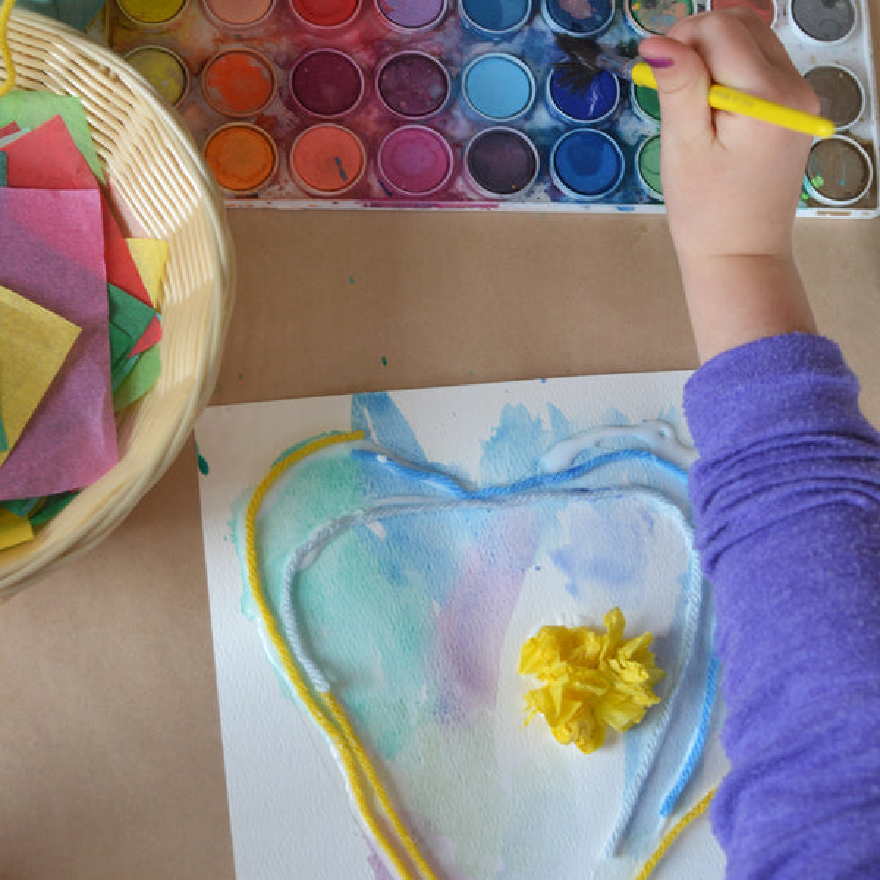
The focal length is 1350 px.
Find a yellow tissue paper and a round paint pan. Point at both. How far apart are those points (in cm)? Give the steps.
Yellow tissue paper: at (590, 681), depth ≈ 45.0 cm
Round paint pan: at (415, 160), depth ≈ 49.6 cm
Offset across the image ≈ 19.3 cm
Depth offset = 49.6 - 45.0 = 4.6 cm
Total distance = √(offset across the image² + depth offset²) = √(19.3² + 4.6²) = 19.8 cm
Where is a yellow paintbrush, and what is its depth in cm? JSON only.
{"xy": [717, 93], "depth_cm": 39.3}
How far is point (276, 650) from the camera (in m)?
0.451
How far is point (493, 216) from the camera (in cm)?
50.2
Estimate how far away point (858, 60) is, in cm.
53.3
